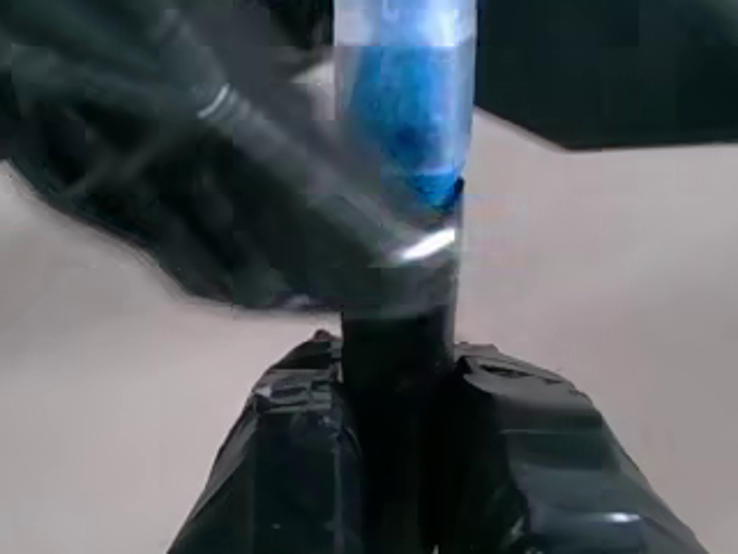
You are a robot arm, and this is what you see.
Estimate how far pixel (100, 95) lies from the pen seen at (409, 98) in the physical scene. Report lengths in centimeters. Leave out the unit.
2.7
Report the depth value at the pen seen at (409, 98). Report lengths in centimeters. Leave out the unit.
7.6
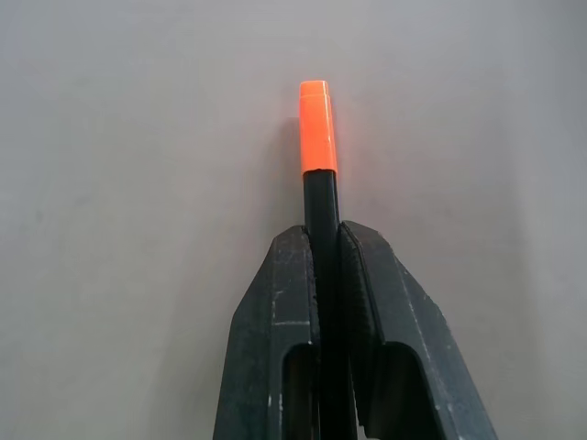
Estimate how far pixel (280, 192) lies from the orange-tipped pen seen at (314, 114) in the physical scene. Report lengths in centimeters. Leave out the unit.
2.7
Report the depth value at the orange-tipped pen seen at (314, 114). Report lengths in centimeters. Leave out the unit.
10.6
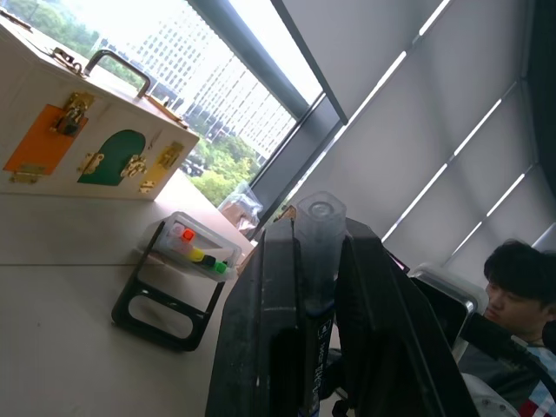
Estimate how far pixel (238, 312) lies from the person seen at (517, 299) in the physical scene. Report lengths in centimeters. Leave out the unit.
105.3
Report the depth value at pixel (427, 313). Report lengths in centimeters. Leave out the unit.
6.3
